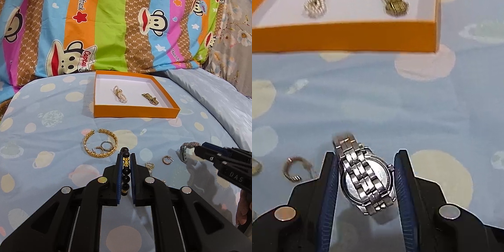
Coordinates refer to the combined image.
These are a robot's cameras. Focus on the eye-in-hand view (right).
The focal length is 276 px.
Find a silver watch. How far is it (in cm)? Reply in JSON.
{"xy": [367, 179], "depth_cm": 12.3}
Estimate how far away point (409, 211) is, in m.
0.084
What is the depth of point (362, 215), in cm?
14.4
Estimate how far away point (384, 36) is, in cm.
21.9
